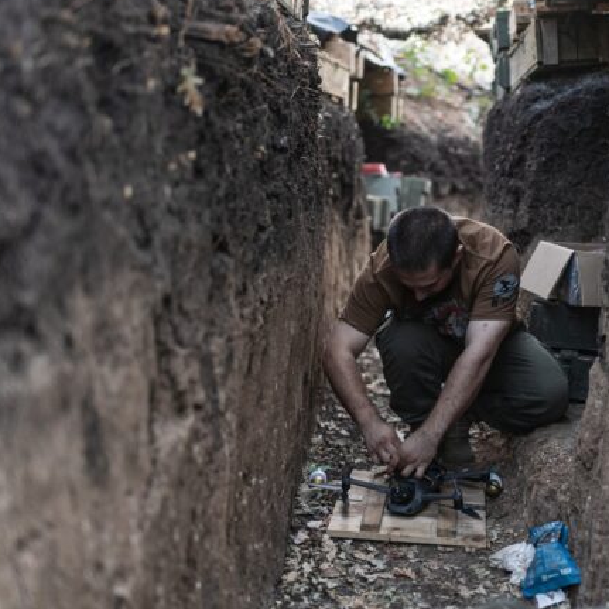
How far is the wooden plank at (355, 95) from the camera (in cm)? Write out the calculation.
Edges: (355, 80), (354, 110)
Real size ≈ 30.9 cm
Size in the image = √((355 - 354)² + (110 - 80)²) = 30 px
Focal length ≈ 790 px
Distance = focal length · real size / size in the image = 790 · 30.9 / 30 = 813.7 cm
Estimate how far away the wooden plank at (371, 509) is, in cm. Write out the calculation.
Edges: (377, 492), (369, 532)
Real size ≈ 19.2 cm
Size in the image = √((377 - 369)² + (532 - 492)²) = 41 px
Distance = focal length · real size / size in the image = 790 · 19.2 / 41 = 370.0 cm
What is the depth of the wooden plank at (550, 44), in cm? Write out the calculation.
Edges: (548, 18), (549, 65)
Real size ≈ 34.9 cm
Size in the image = √((549 - 548)² + (65 - 18)²) = 47 px
Distance = focal length · real size / size in the image = 790 · 34.9 / 47 = 586.6 cm
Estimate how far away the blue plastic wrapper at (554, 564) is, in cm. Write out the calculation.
Edges: (550, 521), (550, 592)
Real size ≈ 27.5 cm
Size in the image = 592 - 521 = 71 px
Distance = focal length · real size / size in the image = 790 · 27.5 / 71 = 306.0 cm
